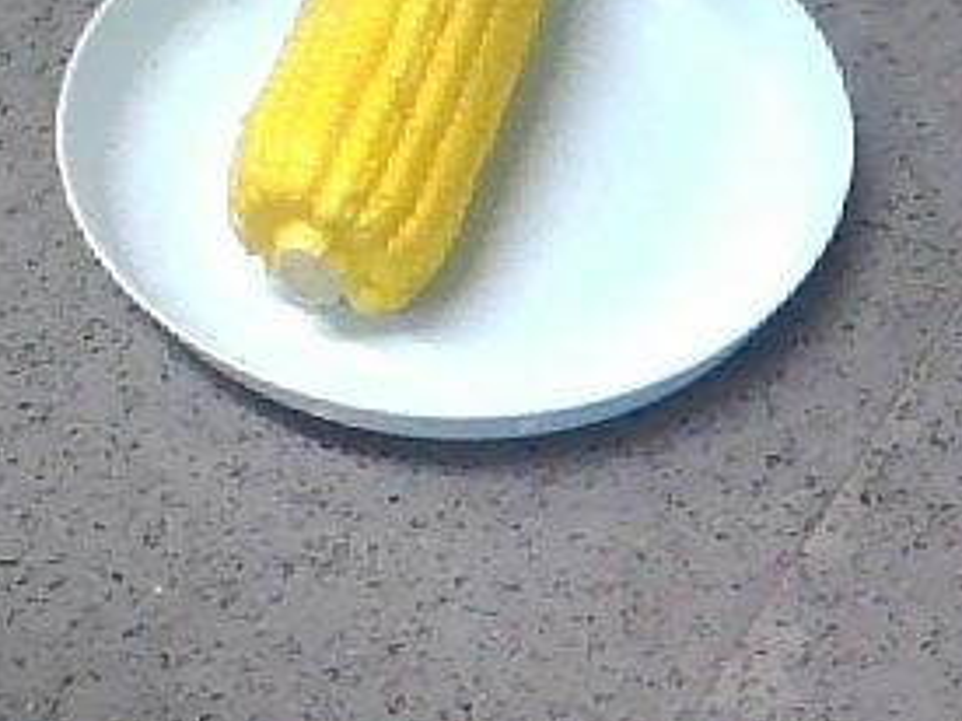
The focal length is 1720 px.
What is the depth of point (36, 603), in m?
0.350
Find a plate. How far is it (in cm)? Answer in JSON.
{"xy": [666, 187], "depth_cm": 42.4}
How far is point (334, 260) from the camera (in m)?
0.367
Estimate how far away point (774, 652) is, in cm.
35.8
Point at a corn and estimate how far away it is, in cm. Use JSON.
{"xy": [369, 134], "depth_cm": 36.1}
